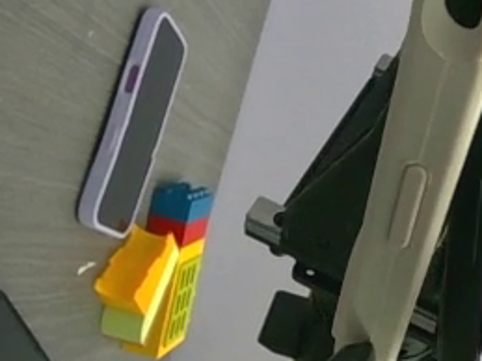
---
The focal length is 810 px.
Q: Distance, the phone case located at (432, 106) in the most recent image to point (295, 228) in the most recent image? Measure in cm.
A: about 11.5 cm
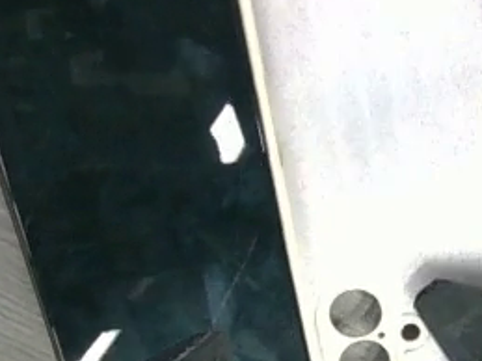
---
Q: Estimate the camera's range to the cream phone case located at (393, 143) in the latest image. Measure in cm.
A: about 25.2 cm
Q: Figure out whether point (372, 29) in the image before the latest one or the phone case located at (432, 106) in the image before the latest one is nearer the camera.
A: the phone case located at (432, 106) in the image before the latest one
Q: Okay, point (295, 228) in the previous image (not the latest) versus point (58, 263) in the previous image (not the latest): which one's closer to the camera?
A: point (295, 228) in the previous image (not the latest)
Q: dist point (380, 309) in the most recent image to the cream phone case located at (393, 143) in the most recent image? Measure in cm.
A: about 5.6 cm
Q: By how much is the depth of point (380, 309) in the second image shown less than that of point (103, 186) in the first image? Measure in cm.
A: 29.5 cm
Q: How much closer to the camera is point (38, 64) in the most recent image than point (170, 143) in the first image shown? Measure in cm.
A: 46.3 cm
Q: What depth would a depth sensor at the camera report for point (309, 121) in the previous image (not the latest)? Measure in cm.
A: about 89.6 cm
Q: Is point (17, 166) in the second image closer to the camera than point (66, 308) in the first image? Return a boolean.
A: true
